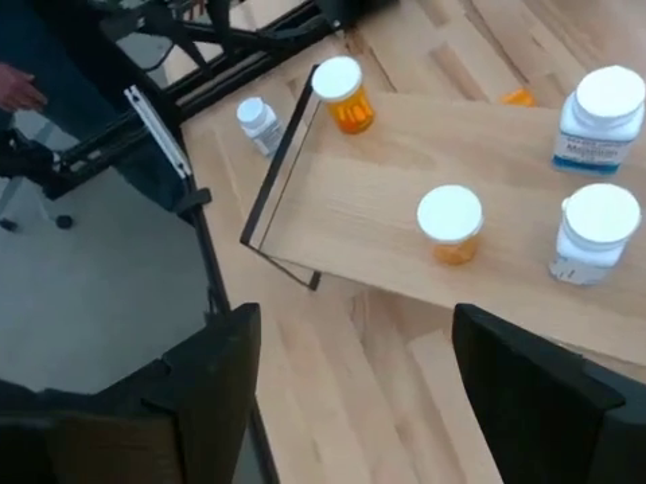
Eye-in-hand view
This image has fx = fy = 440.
Q1. I'm trying to figure out if the point at (220, 428) or the point at (362, 410) is closer to the camera. Which? Tell me briefly.
A1. The point at (220, 428), it seems.

Q2. Identify the one closer to the camera: the point at (160, 235) or the point at (497, 166). Answer in a sentence.
A2. The point at (497, 166) is closest.

Q3. the depth at the point at (137, 118)? Tell me briefly.
A3. Somewhere near 72.7 cm.

Q4. Need depth of the point at (425, 101) from the camera. Tell me briefly.
A4. Close to 42.8 cm.

